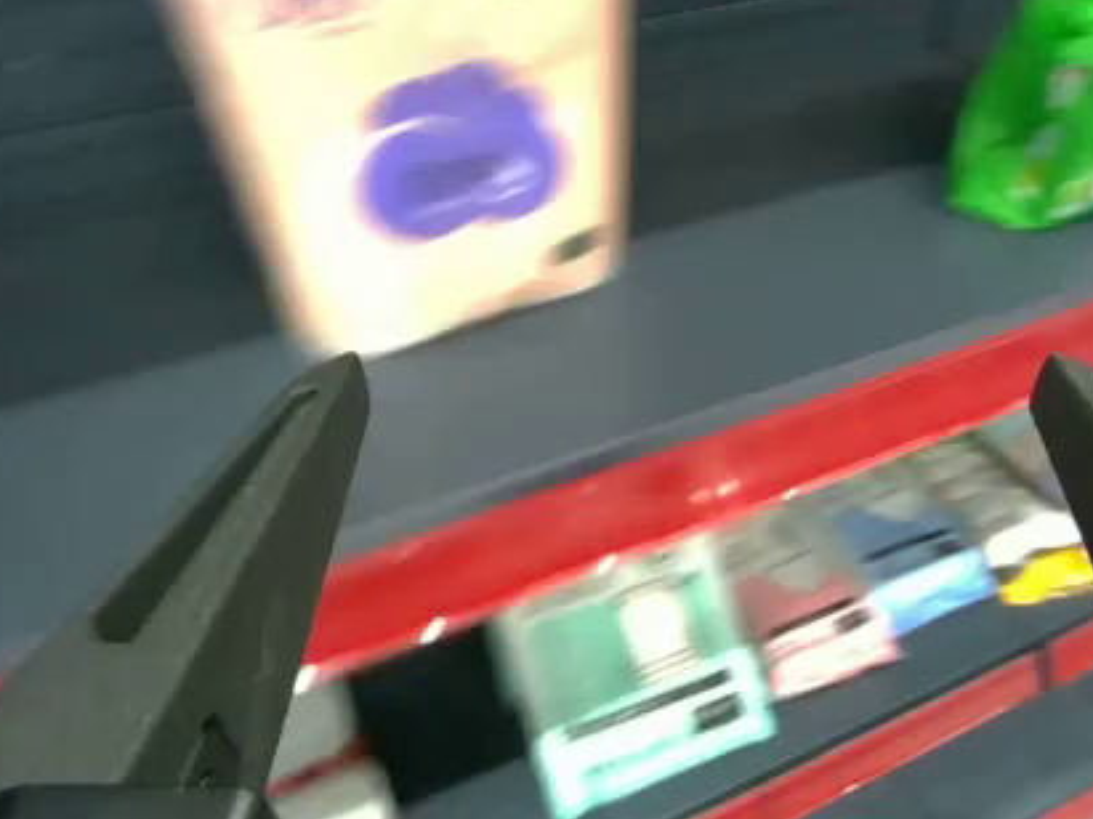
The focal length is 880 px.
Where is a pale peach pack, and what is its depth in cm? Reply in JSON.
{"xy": [408, 49], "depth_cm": 31.6}
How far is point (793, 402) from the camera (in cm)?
36.6
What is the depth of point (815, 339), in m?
0.394
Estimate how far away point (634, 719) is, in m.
0.644
